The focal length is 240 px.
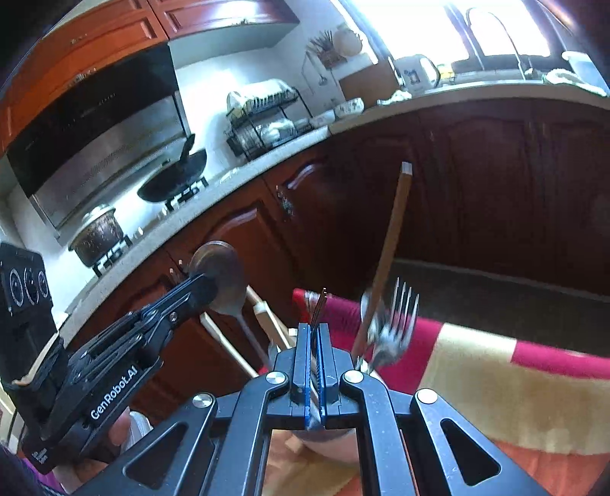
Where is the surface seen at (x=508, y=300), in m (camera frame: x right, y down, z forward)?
(0.805, 0.120, 0.683)

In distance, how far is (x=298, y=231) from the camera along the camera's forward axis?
0.878 m

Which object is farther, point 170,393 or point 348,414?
point 170,393

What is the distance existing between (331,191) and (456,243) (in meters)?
0.582

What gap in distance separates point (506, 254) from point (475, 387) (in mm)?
794

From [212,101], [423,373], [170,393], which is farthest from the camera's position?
[212,101]

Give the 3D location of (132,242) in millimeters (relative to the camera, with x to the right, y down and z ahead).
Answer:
(-684, -111, 729)

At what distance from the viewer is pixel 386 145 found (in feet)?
2.493

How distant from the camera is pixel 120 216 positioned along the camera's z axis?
86.1 centimetres

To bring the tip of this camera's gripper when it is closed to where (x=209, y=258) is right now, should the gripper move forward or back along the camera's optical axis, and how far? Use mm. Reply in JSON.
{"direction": "forward", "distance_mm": 19}

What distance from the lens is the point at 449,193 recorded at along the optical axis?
715 mm

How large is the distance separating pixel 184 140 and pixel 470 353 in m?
1.349

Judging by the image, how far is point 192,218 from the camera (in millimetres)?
611

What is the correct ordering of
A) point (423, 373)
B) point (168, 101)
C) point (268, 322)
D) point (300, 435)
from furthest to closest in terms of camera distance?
point (168, 101), point (423, 373), point (300, 435), point (268, 322)

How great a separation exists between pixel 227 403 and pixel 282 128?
51.96 inches

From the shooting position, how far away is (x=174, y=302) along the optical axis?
0.130 m

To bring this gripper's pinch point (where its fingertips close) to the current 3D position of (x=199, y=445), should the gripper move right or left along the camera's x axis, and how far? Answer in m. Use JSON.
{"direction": "left", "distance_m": 0.032}

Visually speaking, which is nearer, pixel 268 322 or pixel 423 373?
pixel 268 322

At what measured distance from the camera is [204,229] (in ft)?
2.152

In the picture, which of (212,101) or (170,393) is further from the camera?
(212,101)

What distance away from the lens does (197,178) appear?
2.740 ft

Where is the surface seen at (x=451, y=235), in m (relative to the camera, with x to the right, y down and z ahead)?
(0.592, -0.145, 0.827)

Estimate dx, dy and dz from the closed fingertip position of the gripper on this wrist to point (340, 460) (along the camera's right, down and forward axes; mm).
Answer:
(34, 164, 58)

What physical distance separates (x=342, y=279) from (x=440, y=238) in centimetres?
48.3

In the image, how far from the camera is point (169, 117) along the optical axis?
82.1 cm

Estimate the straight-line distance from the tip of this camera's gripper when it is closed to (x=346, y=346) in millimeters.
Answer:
209

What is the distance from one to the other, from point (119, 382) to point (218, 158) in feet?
4.368
